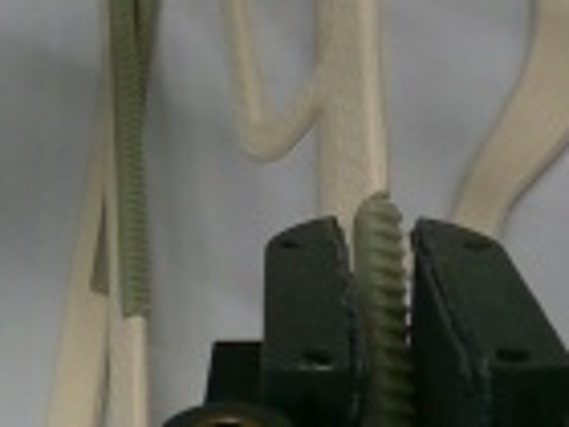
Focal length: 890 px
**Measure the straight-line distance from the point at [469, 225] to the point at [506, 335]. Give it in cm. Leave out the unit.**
10.2

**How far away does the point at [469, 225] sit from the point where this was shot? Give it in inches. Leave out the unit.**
7.0

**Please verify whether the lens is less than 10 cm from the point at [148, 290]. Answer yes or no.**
no

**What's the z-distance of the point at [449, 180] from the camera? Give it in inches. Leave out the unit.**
7.4

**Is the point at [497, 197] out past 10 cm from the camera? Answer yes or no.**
yes

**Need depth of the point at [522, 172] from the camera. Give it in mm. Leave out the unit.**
182

